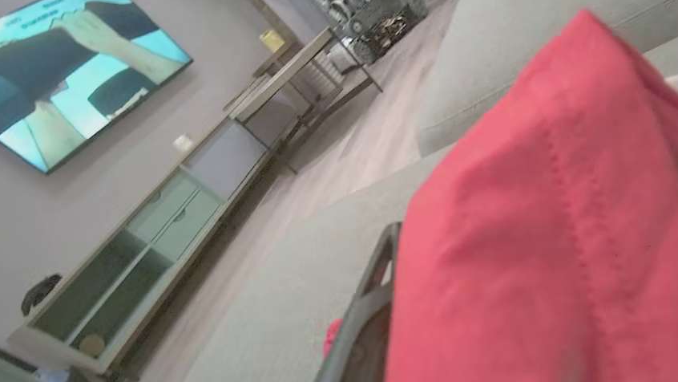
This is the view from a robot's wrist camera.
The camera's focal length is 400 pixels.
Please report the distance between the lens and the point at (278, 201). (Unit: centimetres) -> 227.7
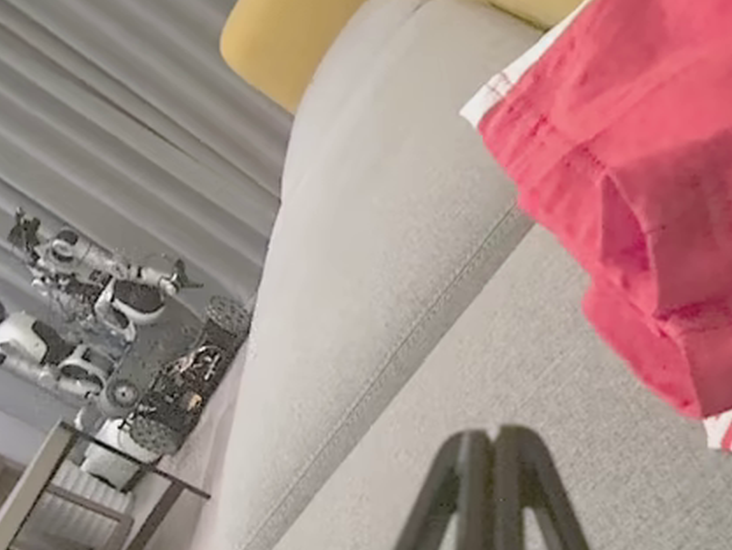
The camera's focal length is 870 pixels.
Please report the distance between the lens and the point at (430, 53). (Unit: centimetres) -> 117.0
